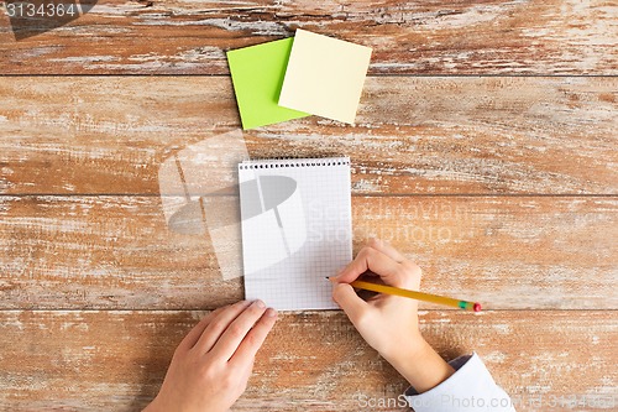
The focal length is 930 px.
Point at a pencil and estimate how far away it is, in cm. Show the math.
Pixel: (415, 295)
Opposite edges: (326, 277), (480, 307)
Size in the image = √((480 - 326)² + (307 - 277)²) = 157 px
Actual size ≈ 16.2 cm
Depth = focal length · actual size / size in the image = 930 · 16.2 / 157 = 96.0 cm
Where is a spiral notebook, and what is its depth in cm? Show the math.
Pixel: (294, 229)
Opposite edges: (289, 309), (299, 158)
Size in the image = √((299 - 289)² + (309 - 158)²) = 151 px
Actual size ≈ 17.8 cm
Depth = focal length · actual size / size in the image = 930 · 17.8 / 151 = 109.6 cm
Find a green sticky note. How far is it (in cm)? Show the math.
Pixel: (261, 83)
Opposite edges: (260, 45), (263, 125)
Size in the image = √((263 - 260)² + (125 - 45)²) = 80 px
Actual size ≈ 9.4 cm
Depth = focal length · actual size / size in the image = 930 · 9.4 / 80 = 109.3 cm
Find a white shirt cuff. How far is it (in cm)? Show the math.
Pixel: (462, 390)
Opposite edges: (406, 397), (499, 387)
Size in the image = √((499 - 406)² + (397 - 387)²) = 94 px
Actual size ≈ 10.9 cm
Depth = focal length · actual size / size in the image = 930 · 10.9 / 94 = 107.8 cm
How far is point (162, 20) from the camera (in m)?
1.094
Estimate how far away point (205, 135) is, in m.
1.101
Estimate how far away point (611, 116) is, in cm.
109.7
